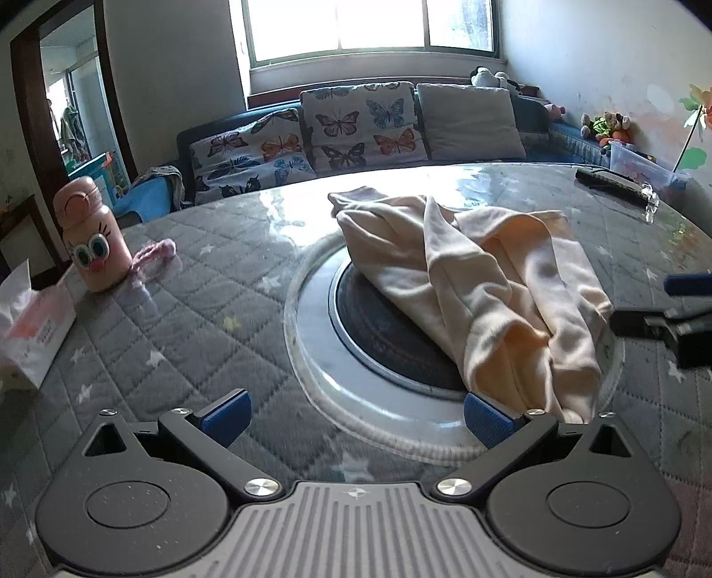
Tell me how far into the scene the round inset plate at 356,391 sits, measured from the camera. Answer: 227 mm.
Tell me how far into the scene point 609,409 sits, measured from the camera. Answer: 182 mm.
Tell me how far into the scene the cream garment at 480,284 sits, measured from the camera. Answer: 239 mm.
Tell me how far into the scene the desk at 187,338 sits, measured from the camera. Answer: 276 mm.
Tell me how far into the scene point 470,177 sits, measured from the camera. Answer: 515 mm.
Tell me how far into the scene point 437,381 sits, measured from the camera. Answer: 227 mm.
